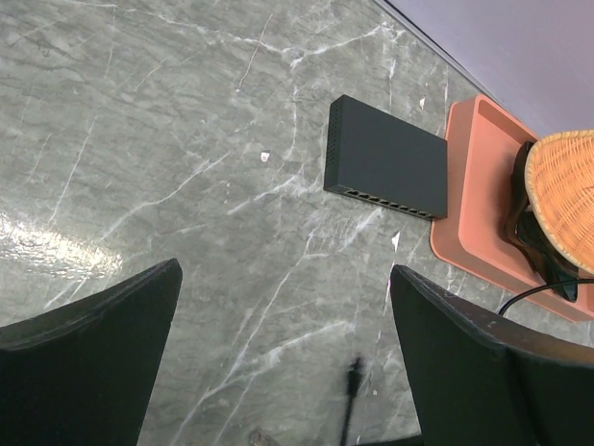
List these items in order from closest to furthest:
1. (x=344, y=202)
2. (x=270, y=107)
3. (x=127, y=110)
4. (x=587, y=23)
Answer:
(x=127, y=110) < (x=270, y=107) < (x=344, y=202) < (x=587, y=23)

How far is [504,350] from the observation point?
6.7 cm

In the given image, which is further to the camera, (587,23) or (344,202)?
(587,23)

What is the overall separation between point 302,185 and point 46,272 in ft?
0.736

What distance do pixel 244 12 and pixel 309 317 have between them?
0.309m

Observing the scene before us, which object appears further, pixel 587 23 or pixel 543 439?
pixel 587 23

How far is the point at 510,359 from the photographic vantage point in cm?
6.4

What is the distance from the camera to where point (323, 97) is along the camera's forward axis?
1.340ft

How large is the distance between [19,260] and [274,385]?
0.709 feet

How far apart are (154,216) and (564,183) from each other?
1.784 ft

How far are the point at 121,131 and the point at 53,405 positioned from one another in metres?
0.265

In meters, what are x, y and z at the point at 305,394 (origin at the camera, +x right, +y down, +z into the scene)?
(0.007, 0.154, 0.336)

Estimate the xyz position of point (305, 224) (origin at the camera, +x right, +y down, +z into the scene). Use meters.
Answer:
(0.008, 0.001, 0.368)

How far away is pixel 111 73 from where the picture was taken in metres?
0.303

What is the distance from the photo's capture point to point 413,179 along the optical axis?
421 mm

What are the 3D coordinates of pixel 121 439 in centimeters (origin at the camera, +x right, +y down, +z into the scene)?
(-4.9, 6.0, 10.3)

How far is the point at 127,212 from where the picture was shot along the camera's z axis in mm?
290

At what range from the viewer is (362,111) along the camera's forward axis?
1.313ft

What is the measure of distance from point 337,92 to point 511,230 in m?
0.277

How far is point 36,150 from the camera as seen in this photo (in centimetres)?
26.7

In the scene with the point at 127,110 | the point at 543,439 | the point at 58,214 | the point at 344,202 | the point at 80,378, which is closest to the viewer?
the point at 543,439

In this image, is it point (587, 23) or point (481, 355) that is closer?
point (481, 355)

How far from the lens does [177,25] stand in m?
0.339
